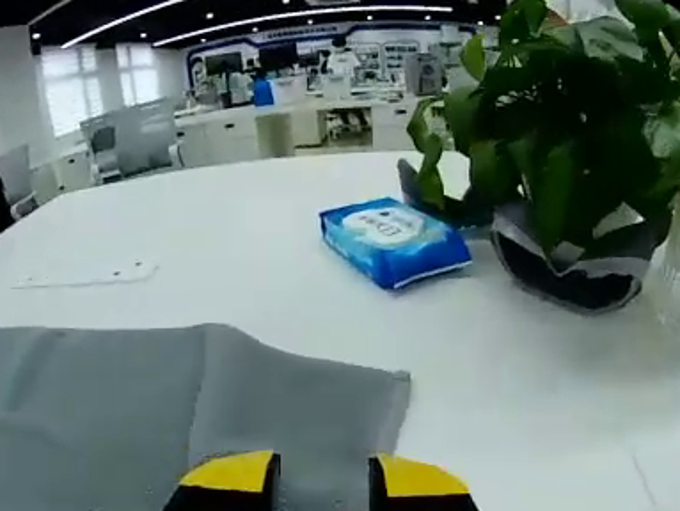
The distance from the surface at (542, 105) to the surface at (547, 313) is 19 cm.
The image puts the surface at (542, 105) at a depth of 27 cm.
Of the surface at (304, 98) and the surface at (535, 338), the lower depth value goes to the surface at (535, 338).
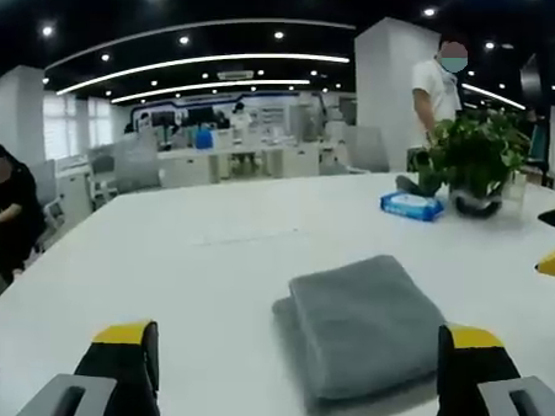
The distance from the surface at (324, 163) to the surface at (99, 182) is 256 cm.
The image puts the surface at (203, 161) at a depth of 261 cm.
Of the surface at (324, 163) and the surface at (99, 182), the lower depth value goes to the surface at (99, 182).
